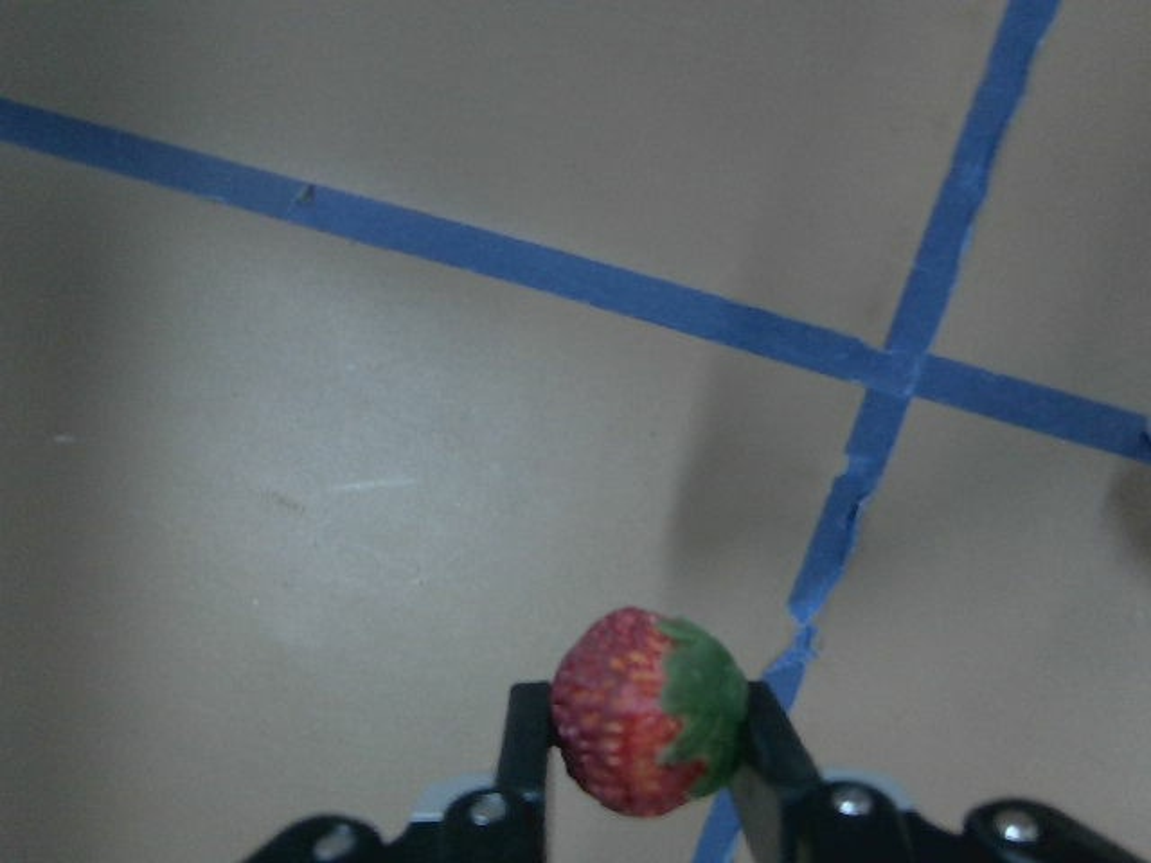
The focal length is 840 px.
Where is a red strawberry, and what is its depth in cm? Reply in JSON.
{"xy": [650, 693], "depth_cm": 13.0}
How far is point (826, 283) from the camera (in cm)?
18.0
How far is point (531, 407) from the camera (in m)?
0.193
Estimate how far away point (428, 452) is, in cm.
19.9
